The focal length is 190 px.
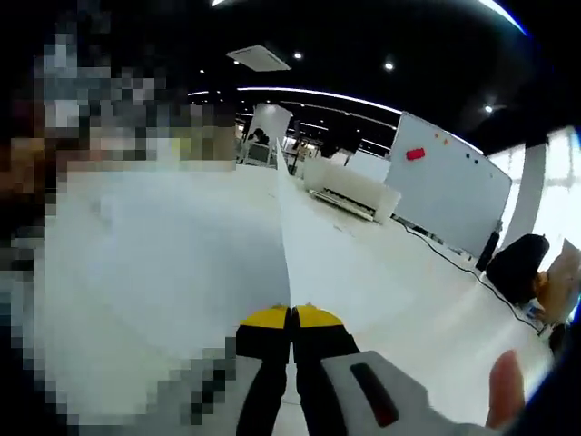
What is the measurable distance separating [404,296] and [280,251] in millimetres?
212

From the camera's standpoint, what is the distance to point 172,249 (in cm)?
19.7

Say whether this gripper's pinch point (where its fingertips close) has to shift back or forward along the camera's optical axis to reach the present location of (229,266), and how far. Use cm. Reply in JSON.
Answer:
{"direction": "forward", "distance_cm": 8.3}

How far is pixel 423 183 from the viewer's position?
871mm

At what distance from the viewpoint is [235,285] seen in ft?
0.607

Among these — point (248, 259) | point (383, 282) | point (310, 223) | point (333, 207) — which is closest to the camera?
point (248, 259)

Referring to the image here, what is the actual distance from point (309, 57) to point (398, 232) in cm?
360.8

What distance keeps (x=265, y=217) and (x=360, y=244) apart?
22.1 cm

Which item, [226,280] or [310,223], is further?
[310,223]

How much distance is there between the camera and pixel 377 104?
10.852 feet

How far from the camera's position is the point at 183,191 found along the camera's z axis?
1.258 ft

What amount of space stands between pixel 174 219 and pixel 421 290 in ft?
1.469

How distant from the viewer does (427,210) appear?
2.929 feet

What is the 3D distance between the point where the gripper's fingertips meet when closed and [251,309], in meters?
0.066

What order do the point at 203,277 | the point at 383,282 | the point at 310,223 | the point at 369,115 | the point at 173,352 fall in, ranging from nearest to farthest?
the point at 173,352 → the point at 203,277 → the point at 383,282 → the point at 310,223 → the point at 369,115

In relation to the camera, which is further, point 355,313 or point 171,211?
point 171,211

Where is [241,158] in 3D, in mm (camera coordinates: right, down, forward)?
(-983, -1227, 3572)

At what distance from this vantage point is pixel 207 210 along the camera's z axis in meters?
0.335

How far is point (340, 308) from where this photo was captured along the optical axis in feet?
0.644

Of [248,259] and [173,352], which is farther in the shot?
[248,259]

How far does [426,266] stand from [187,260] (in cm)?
52.4

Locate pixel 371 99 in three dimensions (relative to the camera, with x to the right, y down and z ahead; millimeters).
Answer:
(1771, -2666, 3326)

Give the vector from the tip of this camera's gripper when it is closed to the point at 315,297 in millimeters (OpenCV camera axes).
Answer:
(16, 33, 77)

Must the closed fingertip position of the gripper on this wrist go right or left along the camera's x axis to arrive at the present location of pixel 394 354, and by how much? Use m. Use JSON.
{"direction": "right", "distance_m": 0.094}

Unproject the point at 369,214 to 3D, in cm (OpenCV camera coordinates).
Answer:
(32.1, -2.2, 73.6)

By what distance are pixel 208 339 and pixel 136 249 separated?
14.1cm

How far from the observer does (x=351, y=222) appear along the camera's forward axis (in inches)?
22.32
